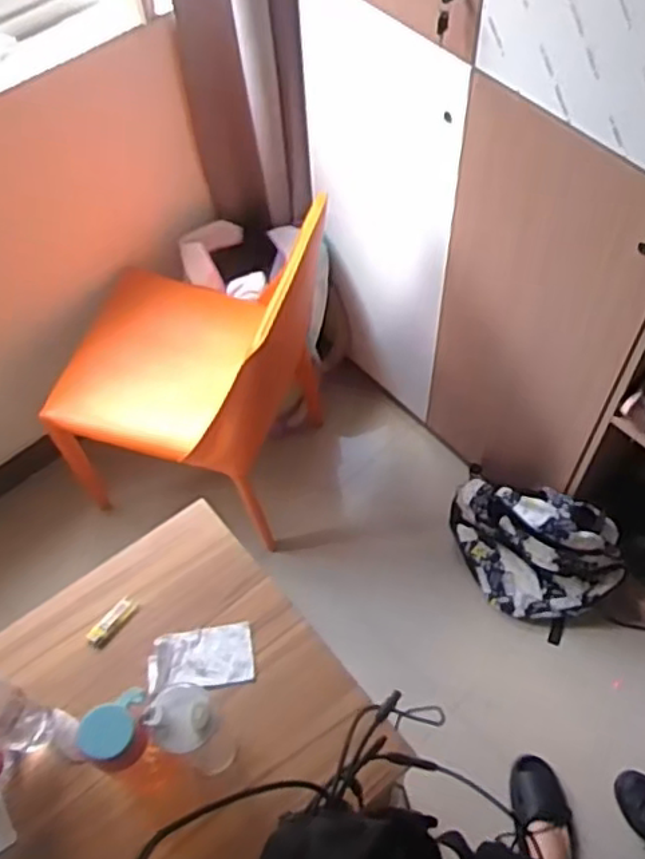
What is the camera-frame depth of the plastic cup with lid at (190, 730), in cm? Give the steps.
Edge pixels: (170, 686), (215, 775)
True size parallel to the image plane ≈ 11.5 cm
Apparent size = sqrt((215 - 170)^2 + (775 - 686)^2) = 100 px
Focal length ≈ 760 px
Depth = focal length * true size / apparent size = 760 * 11.5 / 100 = 87.4 cm
